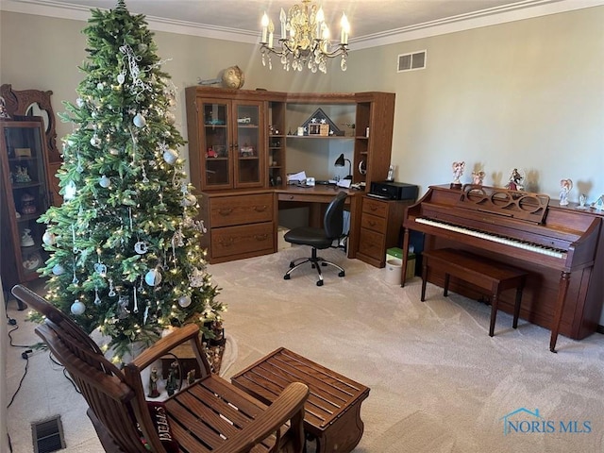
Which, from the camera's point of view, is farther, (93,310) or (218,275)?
(218,275)

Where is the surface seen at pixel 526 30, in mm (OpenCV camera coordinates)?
(1778, -1554, 3182)

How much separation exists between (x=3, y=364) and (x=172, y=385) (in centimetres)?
102

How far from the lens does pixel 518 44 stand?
10.6 ft

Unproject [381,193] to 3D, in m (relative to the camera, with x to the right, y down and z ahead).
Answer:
(0.83, -0.34, 4.19)

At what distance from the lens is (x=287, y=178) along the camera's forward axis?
4.84 m

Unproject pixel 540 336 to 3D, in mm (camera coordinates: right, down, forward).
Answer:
(1757, 811, 2957)

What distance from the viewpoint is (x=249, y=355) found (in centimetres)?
262

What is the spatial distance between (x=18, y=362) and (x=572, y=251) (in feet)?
11.6

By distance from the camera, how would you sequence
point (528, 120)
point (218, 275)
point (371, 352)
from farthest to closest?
point (218, 275), point (528, 120), point (371, 352)

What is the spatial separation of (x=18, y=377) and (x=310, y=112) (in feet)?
13.0

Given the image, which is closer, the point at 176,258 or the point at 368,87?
the point at 176,258

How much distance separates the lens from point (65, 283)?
2.26 m

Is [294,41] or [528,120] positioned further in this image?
[528,120]

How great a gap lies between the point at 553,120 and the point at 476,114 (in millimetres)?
655

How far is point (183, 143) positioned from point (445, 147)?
8.61 feet

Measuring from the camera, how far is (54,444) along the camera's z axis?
1.91 metres

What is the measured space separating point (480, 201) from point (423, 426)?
6.18 ft

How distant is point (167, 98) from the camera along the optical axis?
7.38ft

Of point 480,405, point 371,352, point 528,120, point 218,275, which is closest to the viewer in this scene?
point 480,405

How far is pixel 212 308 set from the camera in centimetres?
257

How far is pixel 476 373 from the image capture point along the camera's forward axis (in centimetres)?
250

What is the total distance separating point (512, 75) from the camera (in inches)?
130
